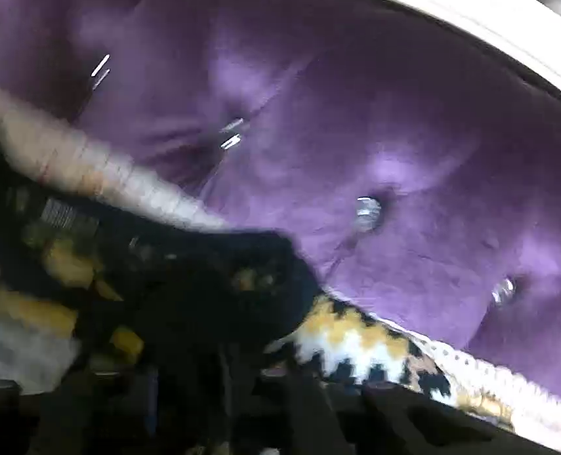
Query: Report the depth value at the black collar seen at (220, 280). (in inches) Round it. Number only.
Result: 9
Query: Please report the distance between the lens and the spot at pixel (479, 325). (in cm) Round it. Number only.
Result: 26
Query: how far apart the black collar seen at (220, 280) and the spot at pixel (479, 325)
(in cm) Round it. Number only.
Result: 15
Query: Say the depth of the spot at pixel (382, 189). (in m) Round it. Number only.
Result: 0.25
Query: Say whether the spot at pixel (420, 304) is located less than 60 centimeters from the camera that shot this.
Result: Yes.
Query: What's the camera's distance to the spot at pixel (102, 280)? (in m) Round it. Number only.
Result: 0.20
